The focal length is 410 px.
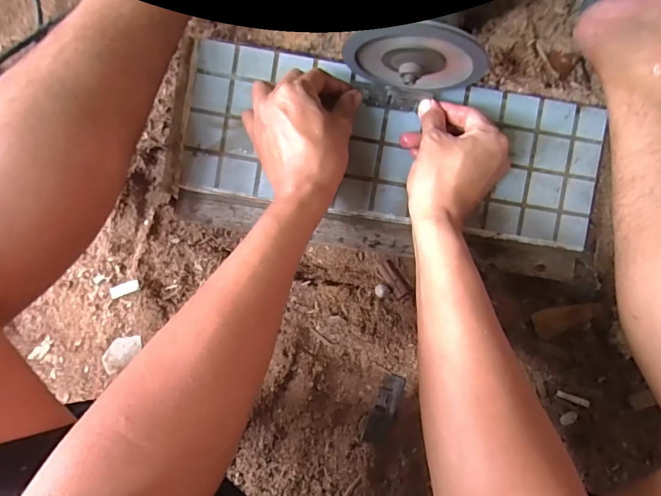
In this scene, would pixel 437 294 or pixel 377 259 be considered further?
pixel 377 259

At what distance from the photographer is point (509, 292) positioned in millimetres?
486

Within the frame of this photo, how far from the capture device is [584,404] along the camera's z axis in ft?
1.528

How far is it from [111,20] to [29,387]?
0.299 meters

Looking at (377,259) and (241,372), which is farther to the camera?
(377,259)

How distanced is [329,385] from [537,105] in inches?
15.32

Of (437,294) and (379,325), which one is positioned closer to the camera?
(437,294)

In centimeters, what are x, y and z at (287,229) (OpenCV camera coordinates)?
(-3.2, -1.4, 31.1)

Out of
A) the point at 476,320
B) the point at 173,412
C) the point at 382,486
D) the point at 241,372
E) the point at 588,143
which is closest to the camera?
the point at 173,412

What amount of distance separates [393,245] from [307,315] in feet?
0.415

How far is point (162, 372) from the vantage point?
0.788ft

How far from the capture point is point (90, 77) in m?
0.335

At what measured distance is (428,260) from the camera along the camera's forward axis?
1.108ft

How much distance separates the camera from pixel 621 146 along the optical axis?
1.309 ft

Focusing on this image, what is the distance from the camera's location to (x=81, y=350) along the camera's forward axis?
1.532 feet

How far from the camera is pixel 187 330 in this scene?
26.0 cm

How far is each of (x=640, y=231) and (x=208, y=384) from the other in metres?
0.386

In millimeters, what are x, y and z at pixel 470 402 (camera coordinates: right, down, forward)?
(96, 106, 278)

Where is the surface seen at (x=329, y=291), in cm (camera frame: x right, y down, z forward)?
(-0.1, 4.9, 46.0)

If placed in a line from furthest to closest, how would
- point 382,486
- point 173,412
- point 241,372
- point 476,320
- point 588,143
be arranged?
1. point 382,486
2. point 588,143
3. point 476,320
4. point 241,372
5. point 173,412

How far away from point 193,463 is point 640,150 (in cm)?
45.5

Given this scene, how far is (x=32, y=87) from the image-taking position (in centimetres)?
31.6

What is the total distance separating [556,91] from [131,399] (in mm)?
506
